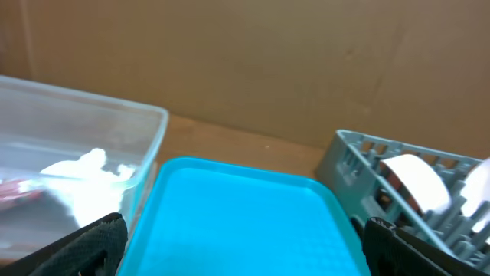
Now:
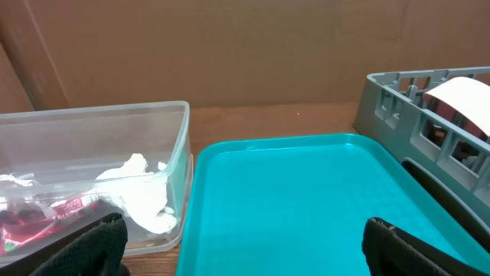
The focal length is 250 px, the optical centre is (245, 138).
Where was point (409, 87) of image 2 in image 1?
[370, 150]
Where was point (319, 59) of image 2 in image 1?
[298, 102]
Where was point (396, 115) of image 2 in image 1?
[354, 173]
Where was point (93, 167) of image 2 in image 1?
[44, 151]
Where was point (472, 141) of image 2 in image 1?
[410, 214]
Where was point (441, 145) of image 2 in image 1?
[386, 210]
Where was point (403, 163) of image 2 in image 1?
[351, 220]
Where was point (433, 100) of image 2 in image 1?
[387, 169]
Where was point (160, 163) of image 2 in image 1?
[121, 165]
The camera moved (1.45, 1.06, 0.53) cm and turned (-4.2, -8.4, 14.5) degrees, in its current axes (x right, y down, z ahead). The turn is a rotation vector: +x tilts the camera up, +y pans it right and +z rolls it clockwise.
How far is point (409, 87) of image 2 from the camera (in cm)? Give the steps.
In image 1: (370, 150)
Lens distortion: small
Without the rotation = (370, 150) rotated by (4.2, 8.4, -14.5) degrees = (417, 92)
Disparity in x = 417 - 409 = 8 px, too small to triangulate
Depth ≈ 45.6 cm
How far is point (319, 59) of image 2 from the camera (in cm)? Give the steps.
In image 1: (298, 102)
Lens distortion: small
Without the rotation = (298, 102) rotated by (4.2, 8.4, -14.5) degrees = (325, 64)
Disparity in x = 325 - 319 = 6 px, too small to triangulate
Depth ≈ 57.1 cm
